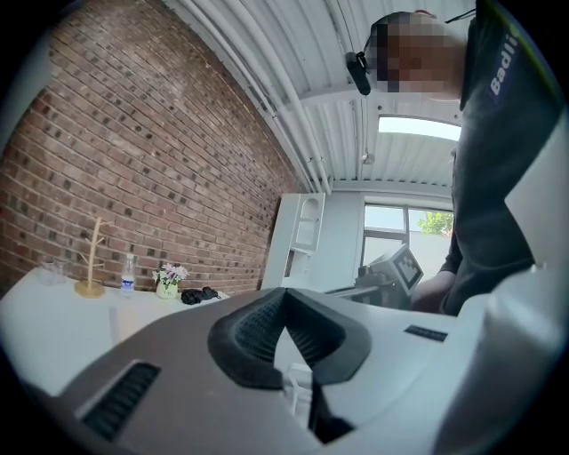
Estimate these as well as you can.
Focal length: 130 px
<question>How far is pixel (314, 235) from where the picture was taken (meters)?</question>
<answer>1.35</answer>
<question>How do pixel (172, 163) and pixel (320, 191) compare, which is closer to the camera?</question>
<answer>pixel (172, 163)</answer>
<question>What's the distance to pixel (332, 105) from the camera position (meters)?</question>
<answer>1.28</answer>
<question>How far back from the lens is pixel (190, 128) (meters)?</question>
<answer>0.67</answer>
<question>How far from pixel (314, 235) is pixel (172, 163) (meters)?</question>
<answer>1.31</answer>
